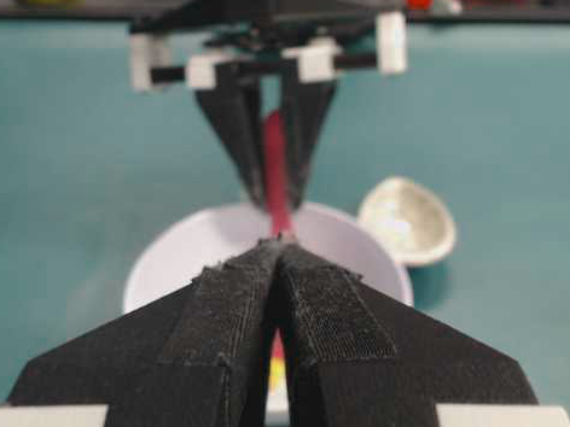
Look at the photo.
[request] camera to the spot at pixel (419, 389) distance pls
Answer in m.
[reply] About 0.063 m.
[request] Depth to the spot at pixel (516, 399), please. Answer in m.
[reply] I'd estimate 0.063 m.
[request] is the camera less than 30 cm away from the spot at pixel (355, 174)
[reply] No
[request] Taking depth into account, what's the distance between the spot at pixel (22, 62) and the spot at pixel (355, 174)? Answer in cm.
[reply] I get 30.1 cm.
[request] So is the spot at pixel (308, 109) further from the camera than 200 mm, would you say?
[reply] Yes
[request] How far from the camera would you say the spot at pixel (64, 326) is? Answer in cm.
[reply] Maybe 43.1 cm.
